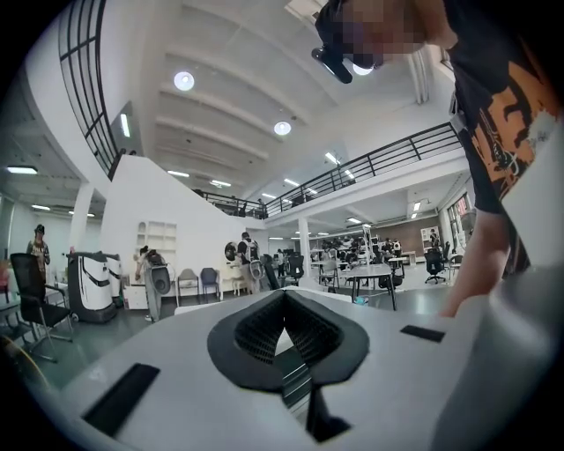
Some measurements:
From the viewpoint of this photo, the surface at <198, 248> is 2.92 metres away.
The camera depth at the surface at <211, 299> is 2.60 metres.
Of the surface at <256, 313> and the surface at <177, 225>, nearest the camera position is the surface at <256, 313>.
The surface at <396, 187> sits 2.55 metres from the camera.
From where the picture was taken, the surface at <178, 190> is about 2.79 metres away.
The depth of the surface at <231, 164> is 4.70 metres.
The 3D distance between the surface at <177, 225> and the surface at <256, 313> comes to 3.55 metres.
